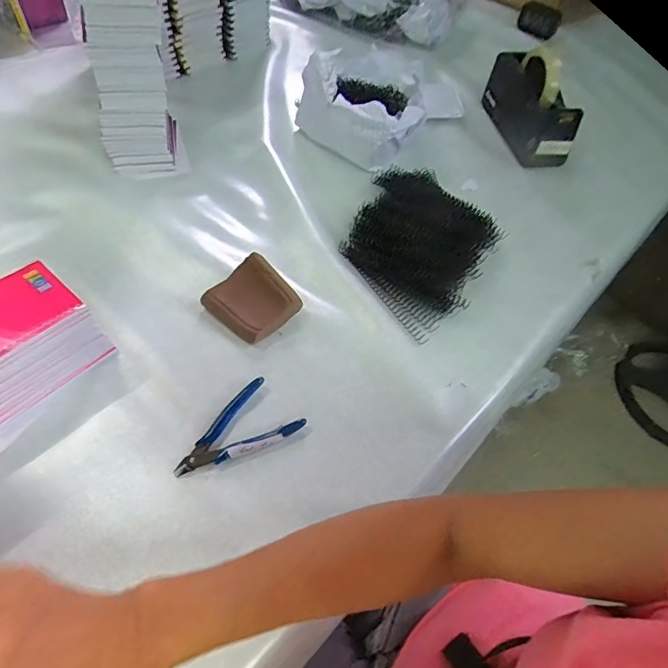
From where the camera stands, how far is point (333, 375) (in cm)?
48.9

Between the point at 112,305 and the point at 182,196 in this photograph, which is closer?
the point at 112,305

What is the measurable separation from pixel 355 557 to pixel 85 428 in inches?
11.55

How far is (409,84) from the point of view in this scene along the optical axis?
77.0cm

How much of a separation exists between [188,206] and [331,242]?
20.3 cm

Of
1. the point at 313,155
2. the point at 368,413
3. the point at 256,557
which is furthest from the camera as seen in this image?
the point at 313,155

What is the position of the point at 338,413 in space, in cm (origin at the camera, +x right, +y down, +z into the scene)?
(0.5, 8.2, 47.0)

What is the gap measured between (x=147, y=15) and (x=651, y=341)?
5.779 ft

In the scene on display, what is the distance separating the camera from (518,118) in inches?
30.73

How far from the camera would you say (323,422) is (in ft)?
1.519

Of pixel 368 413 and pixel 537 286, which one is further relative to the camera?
pixel 537 286

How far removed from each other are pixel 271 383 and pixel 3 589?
285 mm

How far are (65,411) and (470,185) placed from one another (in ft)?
2.098

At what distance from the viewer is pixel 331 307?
1.754ft

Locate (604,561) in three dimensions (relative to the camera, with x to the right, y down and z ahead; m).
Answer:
(0.152, 0.128, 0.257)

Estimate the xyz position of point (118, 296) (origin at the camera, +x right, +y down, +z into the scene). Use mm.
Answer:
(-258, -45, 546)

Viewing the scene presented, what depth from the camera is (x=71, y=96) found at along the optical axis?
0.746 m

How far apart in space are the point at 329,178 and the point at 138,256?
0.303 meters

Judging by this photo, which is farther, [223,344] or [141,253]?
[141,253]

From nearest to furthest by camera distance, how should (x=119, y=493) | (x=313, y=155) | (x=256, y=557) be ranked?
(x=256, y=557)
(x=119, y=493)
(x=313, y=155)

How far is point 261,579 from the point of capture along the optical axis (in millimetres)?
286

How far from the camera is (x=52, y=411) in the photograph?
446 millimetres

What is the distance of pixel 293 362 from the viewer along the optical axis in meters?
0.497
